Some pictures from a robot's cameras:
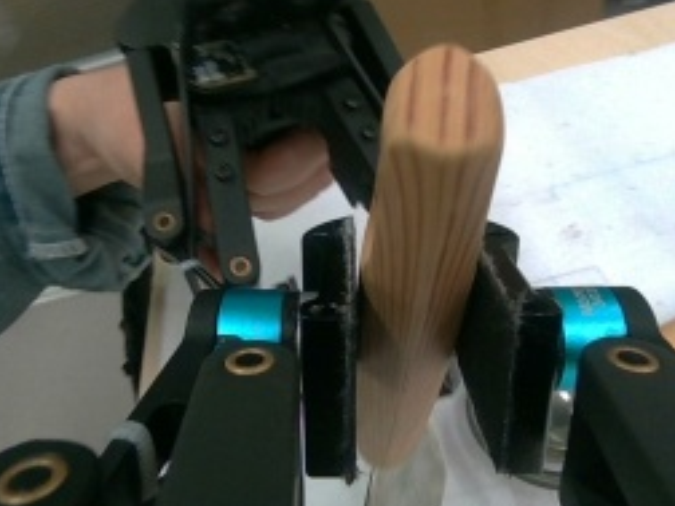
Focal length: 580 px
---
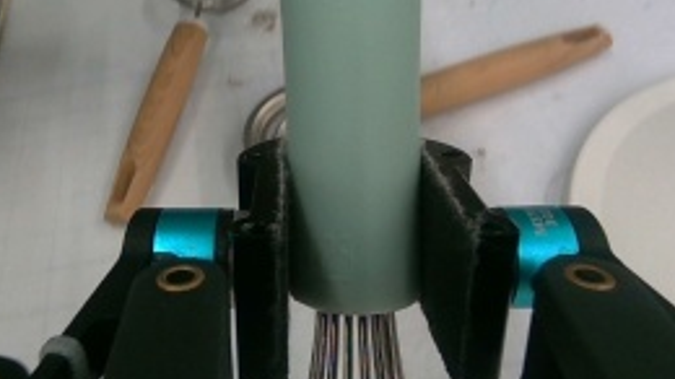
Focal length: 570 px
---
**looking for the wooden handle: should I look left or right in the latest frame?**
left

